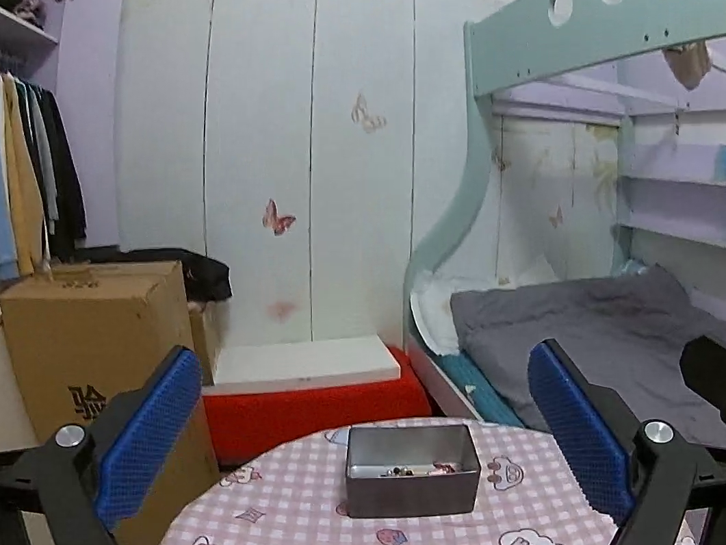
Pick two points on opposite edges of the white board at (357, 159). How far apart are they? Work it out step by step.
Real size ~ 37.7 cm
Edges: (312, 159), (412, 160)
Size in the image = sqrt((412 - 312)**2 + (160 - 159)**2) = 100 px
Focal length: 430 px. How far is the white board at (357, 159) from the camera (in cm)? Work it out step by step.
Depth = focal length * real size / size in the image = 430 * 37.7 / 100 = 162.1 cm
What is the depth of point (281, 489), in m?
0.42
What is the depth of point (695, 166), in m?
1.37
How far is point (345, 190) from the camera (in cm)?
156.3
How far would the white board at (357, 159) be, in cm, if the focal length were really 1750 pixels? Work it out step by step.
Depth = focal length * real size / size in the image = 1750 * 37.7 / 100 = 659.8 cm
